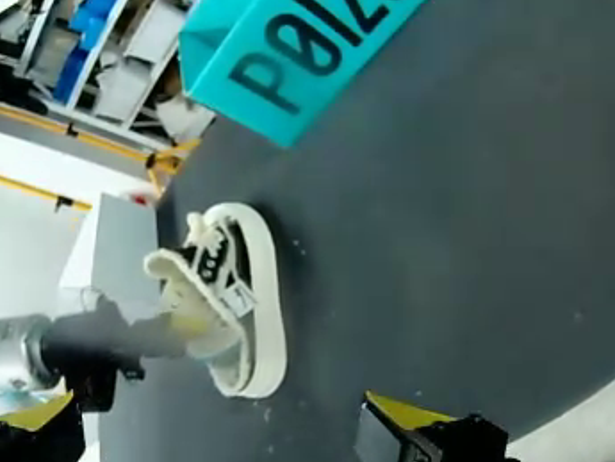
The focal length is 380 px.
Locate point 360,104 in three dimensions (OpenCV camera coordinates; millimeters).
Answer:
(66, -146, 419)

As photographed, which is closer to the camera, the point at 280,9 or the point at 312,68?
the point at 280,9

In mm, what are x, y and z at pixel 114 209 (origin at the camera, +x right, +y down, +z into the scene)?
(-409, -53, 734)

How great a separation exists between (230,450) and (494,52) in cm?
51.1

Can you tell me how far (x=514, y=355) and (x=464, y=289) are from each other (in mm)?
65

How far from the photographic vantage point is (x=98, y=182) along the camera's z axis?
2219 millimetres

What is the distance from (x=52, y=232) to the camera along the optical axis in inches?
70.13

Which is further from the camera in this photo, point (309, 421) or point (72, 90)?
point (72, 90)

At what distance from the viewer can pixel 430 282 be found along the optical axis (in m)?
0.292

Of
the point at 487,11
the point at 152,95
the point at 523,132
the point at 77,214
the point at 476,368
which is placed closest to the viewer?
the point at 476,368

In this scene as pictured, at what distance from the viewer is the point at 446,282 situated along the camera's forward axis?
0.282 meters

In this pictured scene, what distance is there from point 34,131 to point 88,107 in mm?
478

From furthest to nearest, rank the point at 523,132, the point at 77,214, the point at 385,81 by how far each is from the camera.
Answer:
1. the point at 77,214
2. the point at 385,81
3. the point at 523,132

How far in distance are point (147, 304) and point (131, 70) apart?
204.6cm

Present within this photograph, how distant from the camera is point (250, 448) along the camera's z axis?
14.30 inches

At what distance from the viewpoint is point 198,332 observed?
371 millimetres

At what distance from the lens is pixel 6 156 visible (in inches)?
69.72

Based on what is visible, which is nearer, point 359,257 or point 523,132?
point 523,132

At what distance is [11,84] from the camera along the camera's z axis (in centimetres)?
157.6

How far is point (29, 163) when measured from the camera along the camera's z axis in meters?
1.874

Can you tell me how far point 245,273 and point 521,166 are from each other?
30.4cm

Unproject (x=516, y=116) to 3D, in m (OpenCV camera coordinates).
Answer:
(0.180, -0.097, 0.273)

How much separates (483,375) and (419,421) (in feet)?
0.634
